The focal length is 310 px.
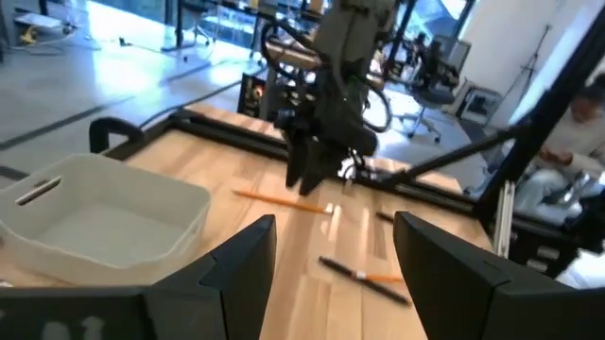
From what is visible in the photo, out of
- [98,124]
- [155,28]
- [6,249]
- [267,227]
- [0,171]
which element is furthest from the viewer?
[155,28]

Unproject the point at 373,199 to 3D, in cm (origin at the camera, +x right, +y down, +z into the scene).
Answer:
(14.3, 5.6, 64.6)

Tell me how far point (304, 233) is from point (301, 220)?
1.26 inches

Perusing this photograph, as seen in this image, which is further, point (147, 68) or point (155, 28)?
point (155, 28)

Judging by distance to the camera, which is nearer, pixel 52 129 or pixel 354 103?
pixel 354 103

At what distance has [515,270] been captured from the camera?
0.06 metres

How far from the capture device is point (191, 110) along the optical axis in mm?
740

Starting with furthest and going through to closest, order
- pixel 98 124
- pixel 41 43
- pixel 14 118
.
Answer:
1. pixel 41 43
2. pixel 14 118
3. pixel 98 124

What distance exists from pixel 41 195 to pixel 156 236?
0.14 m

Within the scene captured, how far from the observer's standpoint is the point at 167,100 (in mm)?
2800

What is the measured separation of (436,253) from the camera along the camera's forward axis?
0.253ft

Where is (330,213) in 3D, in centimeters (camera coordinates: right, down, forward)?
(4.5, 7.5, 56.5)

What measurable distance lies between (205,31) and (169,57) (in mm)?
809

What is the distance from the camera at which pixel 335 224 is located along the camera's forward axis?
1.779 ft

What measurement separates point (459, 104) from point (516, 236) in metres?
4.08

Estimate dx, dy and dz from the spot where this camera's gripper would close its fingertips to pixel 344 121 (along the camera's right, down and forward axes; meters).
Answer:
(0.031, -0.075, 0.218)

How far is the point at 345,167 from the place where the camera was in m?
0.69

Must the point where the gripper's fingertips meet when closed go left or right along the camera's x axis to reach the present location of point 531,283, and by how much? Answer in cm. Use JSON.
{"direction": "right", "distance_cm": 3.3}

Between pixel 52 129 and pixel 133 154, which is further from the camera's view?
pixel 52 129

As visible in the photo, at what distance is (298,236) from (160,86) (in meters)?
3.07

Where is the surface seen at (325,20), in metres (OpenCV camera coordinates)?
(0.021, -0.162, 0.322)

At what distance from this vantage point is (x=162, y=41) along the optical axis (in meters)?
4.14

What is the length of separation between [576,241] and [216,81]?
3507 millimetres

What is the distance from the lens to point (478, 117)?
4.26 meters

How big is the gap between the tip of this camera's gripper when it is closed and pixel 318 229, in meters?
0.42

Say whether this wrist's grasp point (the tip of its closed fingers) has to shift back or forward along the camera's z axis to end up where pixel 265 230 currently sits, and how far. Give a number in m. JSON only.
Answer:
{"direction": "back", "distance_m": 0.021}

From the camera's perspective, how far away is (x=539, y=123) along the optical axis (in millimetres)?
565
